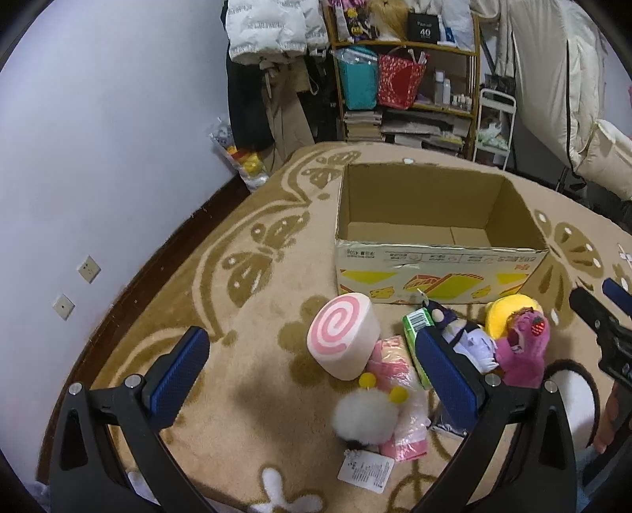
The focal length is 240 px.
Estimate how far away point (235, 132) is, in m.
1.020
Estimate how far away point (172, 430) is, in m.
0.198
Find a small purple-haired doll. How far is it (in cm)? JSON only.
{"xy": [468, 341], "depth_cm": 18.0}
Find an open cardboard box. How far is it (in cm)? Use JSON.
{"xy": [439, 261], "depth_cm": 20.8}
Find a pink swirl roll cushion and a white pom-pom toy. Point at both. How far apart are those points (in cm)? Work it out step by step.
Pink swirl roll cushion: at (342, 336), depth ≈ 21.0 cm
White pom-pom toy: at (365, 416), depth ≈ 16.7 cm
Difference in the image plane ≈ 6.4 cm
Depth difference = 21.0 - 16.7 = 4.3 cm
Straight-line distance = √(difference in the image plane² + depth difference²) = √(6.4² + 4.3²) = 7.7 cm
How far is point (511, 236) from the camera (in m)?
0.249
